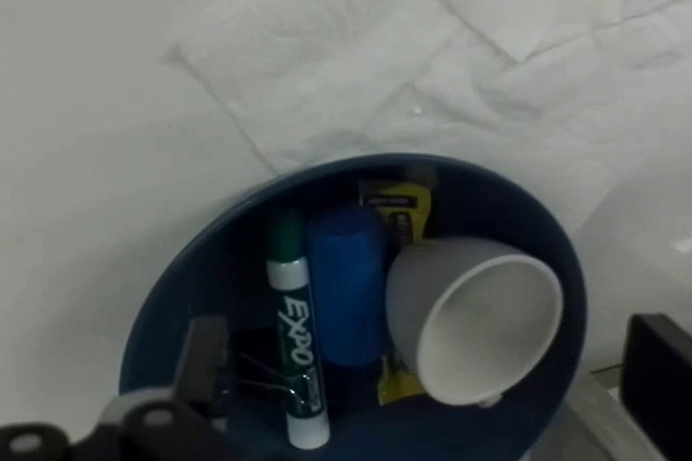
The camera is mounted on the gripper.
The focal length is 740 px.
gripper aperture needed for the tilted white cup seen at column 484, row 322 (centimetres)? Roughly 6.6 cm.
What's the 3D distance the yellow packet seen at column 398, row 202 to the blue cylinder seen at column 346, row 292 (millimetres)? It's about 42 mm.
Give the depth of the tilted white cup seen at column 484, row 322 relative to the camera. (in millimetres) It's 288 mm away.
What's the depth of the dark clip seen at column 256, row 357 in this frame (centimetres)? Around 32.6 cm.
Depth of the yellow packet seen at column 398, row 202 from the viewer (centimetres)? Estimated at 29.8 cm.
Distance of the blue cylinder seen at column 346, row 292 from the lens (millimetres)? Close to 300 mm.
